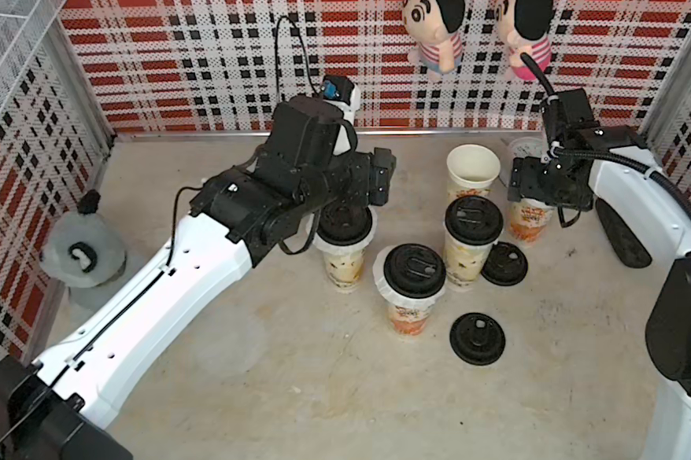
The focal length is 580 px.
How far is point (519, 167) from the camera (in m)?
0.89
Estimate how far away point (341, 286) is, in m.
0.98
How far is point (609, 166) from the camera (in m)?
0.65
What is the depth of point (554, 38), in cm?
111.3
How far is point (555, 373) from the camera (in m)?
0.91
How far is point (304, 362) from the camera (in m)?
0.92
